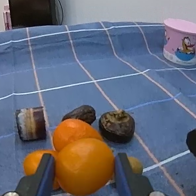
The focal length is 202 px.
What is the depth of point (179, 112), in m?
0.244
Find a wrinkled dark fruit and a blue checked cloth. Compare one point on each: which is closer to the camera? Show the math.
Wrinkled dark fruit: at (79, 113), depth ~ 20.7 cm
Blue checked cloth: at (123, 66), depth ~ 37.2 cm
Depths: 20.7 < 37.2
Answer: wrinkled dark fruit
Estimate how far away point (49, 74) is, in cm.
35.1
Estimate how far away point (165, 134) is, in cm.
21.3
